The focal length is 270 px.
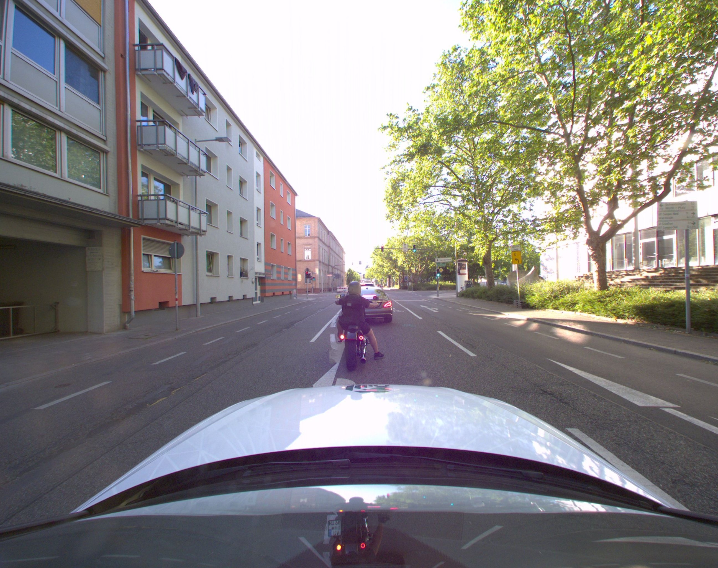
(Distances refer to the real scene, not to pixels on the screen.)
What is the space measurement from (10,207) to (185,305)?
6824 millimetres

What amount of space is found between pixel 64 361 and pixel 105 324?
11.4ft

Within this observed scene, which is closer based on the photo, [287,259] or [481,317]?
[481,317]

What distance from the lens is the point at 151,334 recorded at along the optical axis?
8939 mm

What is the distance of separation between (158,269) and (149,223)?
2.24 m

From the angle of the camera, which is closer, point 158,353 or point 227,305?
point 158,353

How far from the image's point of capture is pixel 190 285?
12.9 metres

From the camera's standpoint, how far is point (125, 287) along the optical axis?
9525 millimetres

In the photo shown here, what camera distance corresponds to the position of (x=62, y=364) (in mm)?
5823

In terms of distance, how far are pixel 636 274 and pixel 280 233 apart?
27.5 m

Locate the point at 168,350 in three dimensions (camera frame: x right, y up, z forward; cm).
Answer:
(-509, -175, 699)

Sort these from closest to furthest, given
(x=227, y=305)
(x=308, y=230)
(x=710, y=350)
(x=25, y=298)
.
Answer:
1. (x=710, y=350)
2. (x=25, y=298)
3. (x=227, y=305)
4. (x=308, y=230)

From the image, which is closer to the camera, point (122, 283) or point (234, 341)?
point (234, 341)

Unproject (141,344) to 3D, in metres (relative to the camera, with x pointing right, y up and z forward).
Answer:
(-6.45, -1.76, 7.78)

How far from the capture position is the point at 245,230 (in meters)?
19.1

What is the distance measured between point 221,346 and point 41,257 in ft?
25.6

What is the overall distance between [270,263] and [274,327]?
14410mm

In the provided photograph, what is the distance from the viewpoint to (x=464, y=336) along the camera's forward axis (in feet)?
25.1

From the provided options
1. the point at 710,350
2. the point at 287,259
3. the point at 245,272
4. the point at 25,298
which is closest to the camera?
the point at 710,350

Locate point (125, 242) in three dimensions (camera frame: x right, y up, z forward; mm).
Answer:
(-8452, 1388, 9510)

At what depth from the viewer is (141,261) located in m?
10.1

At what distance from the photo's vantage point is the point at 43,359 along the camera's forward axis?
239 inches

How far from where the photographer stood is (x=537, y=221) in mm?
17600
